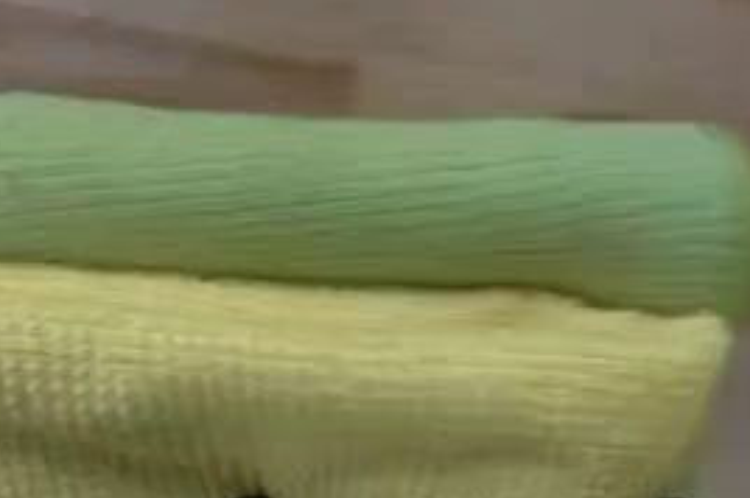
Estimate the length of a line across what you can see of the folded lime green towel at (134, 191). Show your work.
Physical span ≈ 1.8 cm
Edges: (131, 267), (139, 107)
Apparent span = √((139 - 131)² + (267 - 107)²) = 160 px
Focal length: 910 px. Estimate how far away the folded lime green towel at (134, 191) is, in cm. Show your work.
Depth = focal length · physical span / apparent span = 910 · 1.8 / 160 = 10.2 cm
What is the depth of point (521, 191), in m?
0.103
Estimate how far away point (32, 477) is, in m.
0.107
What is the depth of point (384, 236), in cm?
10.4
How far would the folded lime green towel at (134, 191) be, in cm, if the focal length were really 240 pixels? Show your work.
Depth = focal length · physical span / apparent span = 240 · 1.8 / 160 = 2.7 cm
